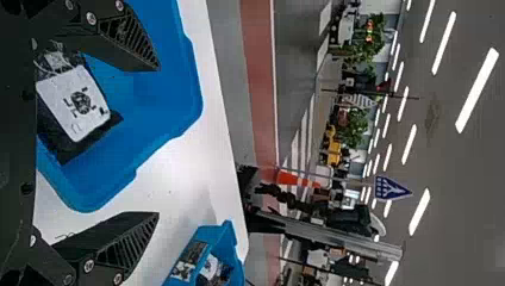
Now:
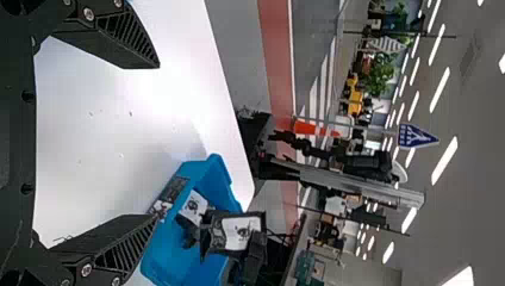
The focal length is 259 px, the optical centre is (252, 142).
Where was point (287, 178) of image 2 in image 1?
[273, 231]
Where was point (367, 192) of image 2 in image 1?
[349, 245]
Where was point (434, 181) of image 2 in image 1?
[411, 232]
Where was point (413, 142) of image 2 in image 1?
[389, 194]
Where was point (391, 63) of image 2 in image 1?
[365, 117]
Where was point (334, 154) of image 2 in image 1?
[317, 208]
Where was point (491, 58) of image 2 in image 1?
[448, 120]
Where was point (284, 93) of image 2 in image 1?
[268, 146]
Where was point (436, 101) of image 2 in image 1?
[407, 154]
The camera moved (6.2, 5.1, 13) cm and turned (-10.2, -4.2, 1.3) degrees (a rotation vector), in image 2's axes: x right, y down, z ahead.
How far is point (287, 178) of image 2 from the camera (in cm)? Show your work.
Match in image 1: (273, 231)
Lens distortion: small
With the camera's turn undone = (273, 231) rotated by (10.2, 4.2, -1.3) degrees = (292, 182)
Disparity in x = 292 - 287 = 5 px, too small to triangulate
Estimated depth ≈ 211.9 cm
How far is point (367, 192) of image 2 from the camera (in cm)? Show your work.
Match in image 1: (349, 245)
Lens distortion: small
With the camera's turn undone = (349, 245) rotated by (10.2, 4.2, -1.3) degrees = (367, 195)
Disparity in y = 195 - 192 = 3 px, too small to triangulate
Estimated depth ≈ 185.5 cm
